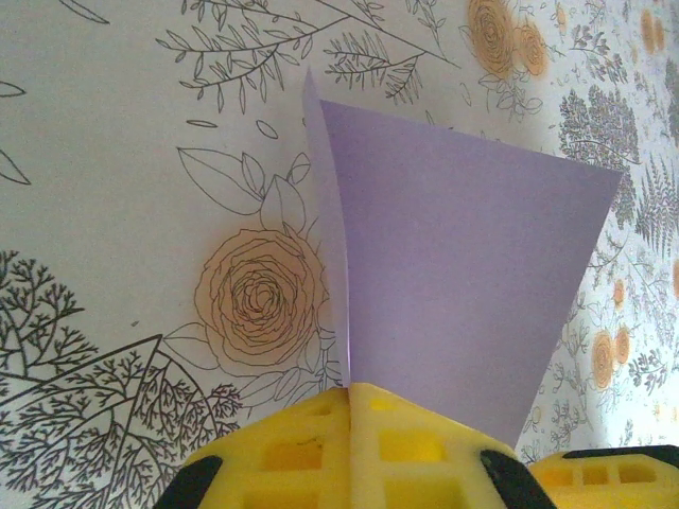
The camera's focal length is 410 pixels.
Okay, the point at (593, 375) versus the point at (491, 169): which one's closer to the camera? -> Closer: the point at (491, 169)
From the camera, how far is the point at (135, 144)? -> The depth is 3.8 inches.
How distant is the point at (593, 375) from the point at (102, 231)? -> That's roughly 11.4 inches.
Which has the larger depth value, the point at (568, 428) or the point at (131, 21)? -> The point at (568, 428), it's more distant.
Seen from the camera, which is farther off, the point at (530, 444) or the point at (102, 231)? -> It's the point at (530, 444).
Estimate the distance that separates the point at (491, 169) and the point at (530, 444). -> I'd say 5.9 inches.
